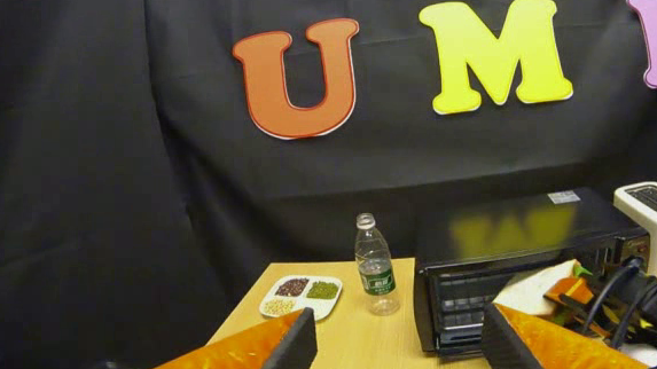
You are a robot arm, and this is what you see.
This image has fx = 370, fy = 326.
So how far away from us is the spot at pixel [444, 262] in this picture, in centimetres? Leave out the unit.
41.4
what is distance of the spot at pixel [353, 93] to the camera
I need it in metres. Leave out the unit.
0.788
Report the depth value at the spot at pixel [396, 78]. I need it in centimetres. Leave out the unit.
76.1
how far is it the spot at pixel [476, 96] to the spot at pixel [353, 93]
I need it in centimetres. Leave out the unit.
27.4
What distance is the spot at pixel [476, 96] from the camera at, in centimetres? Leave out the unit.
73.1
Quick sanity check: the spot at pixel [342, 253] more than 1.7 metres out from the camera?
no
